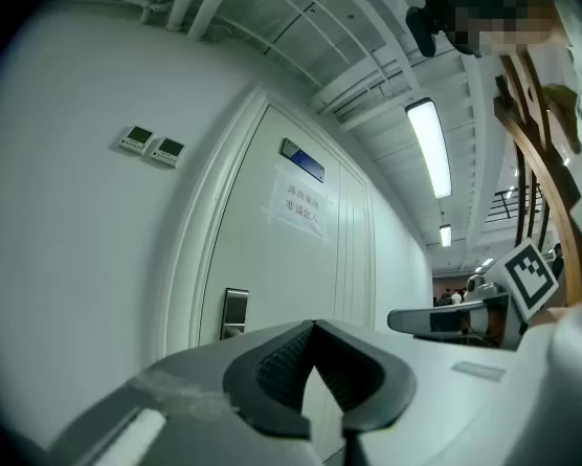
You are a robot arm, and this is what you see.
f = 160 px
Where along the depth axis is pixel (427, 158), counting from the camera? Report lengths in m. Roughly is fine. Digits only.

0.93

From where this photo was taken, how far away is the lock plate at (233, 313)? Report lengths in m. Roughly is fine. Digits only.

0.43

depth from camera for pixel (368, 164)
Report lengths in m. Roughly is fine. Digits only.

1.29

